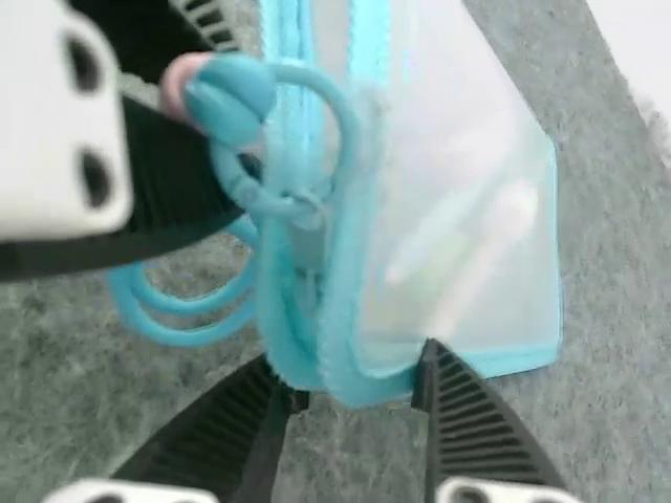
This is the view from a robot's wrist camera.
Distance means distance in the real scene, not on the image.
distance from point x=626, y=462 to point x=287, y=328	11 inches
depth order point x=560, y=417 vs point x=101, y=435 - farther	Point x=560, y=417
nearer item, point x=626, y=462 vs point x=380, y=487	Point x=380, y=487
